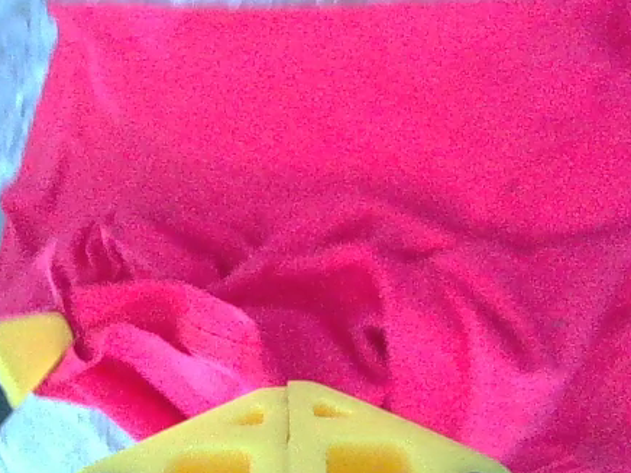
the depth at pixel (87,314)?
Answer: 24 cm
the depth at pixel (585,182)?
Answer: 25 cm
the depth at pixel (151,405)?
Answer: 25 cm
the depth at pixel (216,110)?
Answer: 38 cm
